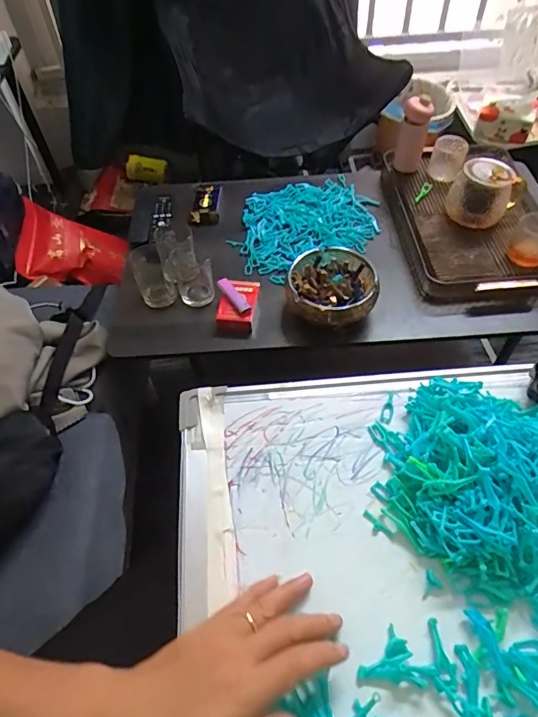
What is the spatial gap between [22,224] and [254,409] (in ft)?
3.31

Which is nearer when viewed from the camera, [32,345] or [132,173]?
[32,345]

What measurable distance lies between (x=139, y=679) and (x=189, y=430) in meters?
0.22

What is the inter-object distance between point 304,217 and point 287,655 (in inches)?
28.55

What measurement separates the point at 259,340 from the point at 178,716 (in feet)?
1.71

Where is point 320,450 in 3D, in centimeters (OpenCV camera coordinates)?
(5.2, 9.4, 48.8)

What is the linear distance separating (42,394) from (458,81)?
1.54 metres

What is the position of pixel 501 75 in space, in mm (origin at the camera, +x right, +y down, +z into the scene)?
(734, -893, 1507)

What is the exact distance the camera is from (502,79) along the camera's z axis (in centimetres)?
151.4

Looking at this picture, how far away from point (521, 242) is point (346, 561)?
60.6 centimetres

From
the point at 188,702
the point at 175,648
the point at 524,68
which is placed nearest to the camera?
the point at 188,702

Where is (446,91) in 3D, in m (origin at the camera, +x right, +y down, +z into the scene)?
(0.562, -0.843, 1.511)

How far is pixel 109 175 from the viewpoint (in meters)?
1.55

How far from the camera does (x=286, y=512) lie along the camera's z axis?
0.45 m

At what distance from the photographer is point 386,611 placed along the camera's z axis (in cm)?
39.7

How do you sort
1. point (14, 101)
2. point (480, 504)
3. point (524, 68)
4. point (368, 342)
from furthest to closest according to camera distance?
point (524, 68) > point (14, 101) > point (368, 342) > point (480, 504)

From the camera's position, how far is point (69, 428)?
0.73 meters

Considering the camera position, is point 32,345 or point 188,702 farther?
point 32,345

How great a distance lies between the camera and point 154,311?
0.80 metres

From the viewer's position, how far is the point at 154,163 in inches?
63.82

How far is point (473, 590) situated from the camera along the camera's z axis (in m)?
0.41

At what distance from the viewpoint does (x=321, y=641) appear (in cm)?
35.9

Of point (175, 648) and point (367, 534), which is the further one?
point (367, 534)
